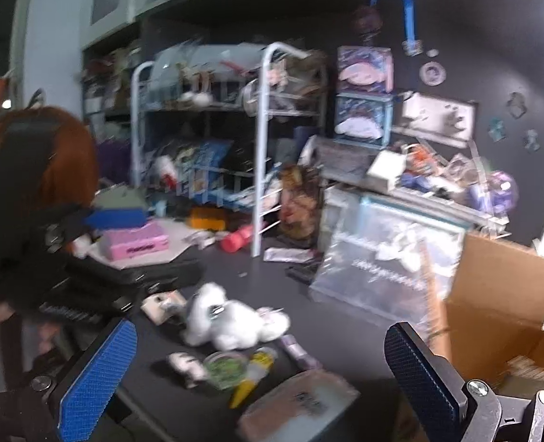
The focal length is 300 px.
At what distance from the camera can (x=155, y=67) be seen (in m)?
0.571

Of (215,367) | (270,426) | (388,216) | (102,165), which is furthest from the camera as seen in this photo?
(102,165)

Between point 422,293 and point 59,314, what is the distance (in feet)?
1.345

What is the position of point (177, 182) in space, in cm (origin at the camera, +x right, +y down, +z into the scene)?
(-19.5, -8.0, 58.7)

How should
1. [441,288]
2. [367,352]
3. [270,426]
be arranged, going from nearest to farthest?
[270,426] → [367,352] → [441,288]

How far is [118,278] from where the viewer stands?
0.450 ft

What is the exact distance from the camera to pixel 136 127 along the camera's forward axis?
610mm

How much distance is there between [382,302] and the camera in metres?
0.381

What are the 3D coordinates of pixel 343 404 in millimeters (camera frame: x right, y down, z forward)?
(70, 173, 235)

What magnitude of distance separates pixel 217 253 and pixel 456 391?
0.491 m

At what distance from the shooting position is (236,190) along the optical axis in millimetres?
529

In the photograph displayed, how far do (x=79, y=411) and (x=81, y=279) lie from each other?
3.57 inches

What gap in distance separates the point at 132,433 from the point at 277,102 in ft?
3.637

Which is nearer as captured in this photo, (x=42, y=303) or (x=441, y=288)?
(x=42, y=303)

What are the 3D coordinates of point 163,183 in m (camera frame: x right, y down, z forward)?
(-0.236, -0.084, 0.614)

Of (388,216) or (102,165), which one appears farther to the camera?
(102,165)

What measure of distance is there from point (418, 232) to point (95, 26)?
1.053 meters

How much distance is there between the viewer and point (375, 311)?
37.9cm

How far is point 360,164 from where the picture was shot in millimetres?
468

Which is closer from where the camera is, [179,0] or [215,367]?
[215,367]

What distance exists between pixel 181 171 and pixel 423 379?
1.917 feet

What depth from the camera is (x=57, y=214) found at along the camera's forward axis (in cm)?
18.8

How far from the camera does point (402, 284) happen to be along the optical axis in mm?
382
